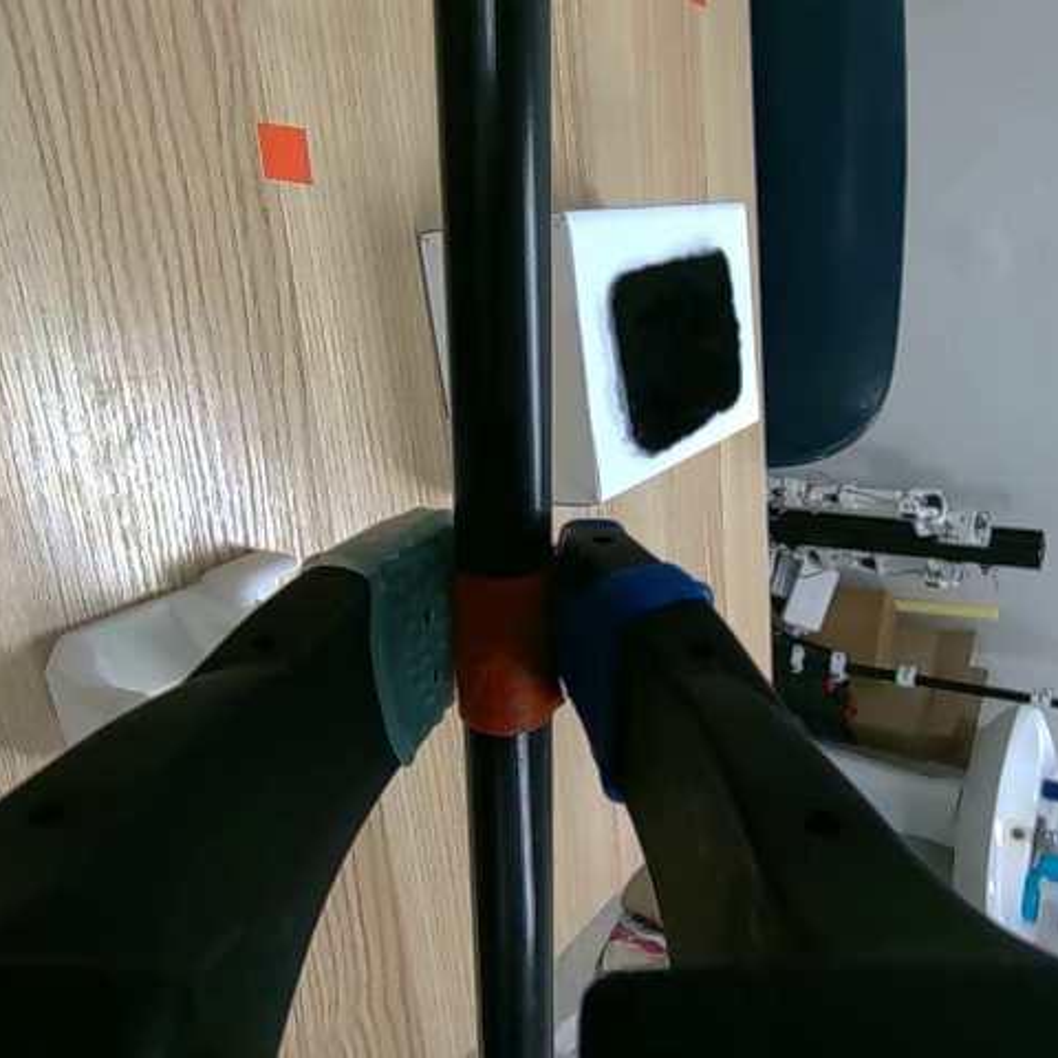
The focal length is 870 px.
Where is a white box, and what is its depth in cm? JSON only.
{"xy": [598, 243], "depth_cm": 33.0}
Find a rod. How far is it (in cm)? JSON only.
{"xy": [494, 42], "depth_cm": 9.4}
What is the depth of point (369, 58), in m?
0.329
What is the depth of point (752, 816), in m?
0.066
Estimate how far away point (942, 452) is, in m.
1.820
